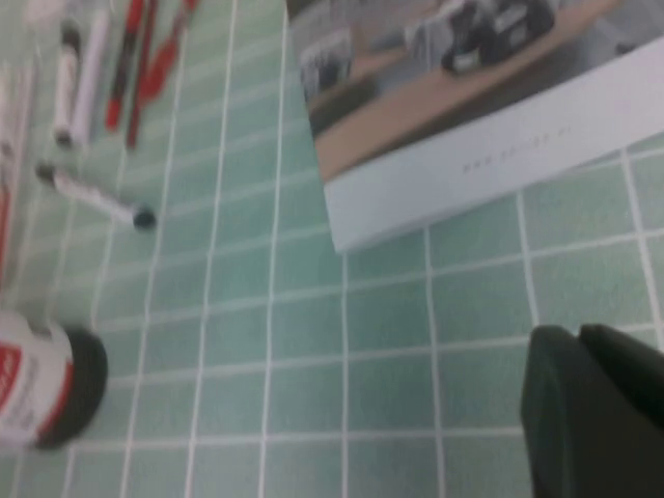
Question: Depth estimate for the pen holder at (40, 389), please. Report lengths in millimeters.
Answer: about 362 millimeters

Question: Please report the distance between the lens and the surface at (128, 379). Report lengths in millimeters.
Answer: about 388 millimeters

Question: Estimate the camera's range to the surface at (210, 178). Report lengths in millimeters.
Answer: about 417 millimeters

Question: Which one is more in the foreground, the surface at (201, 213) or the surface at (638, 472)?
Answer: the surface at (638, 472)

Question: Give me the depth of the surface at (464, 283). Report lengths in millimeters.
Answer: about 305 millimeters

Question: How far does the camera sit from the surface at (181, 101) in millimeters?
Answer: about 463 millimeters

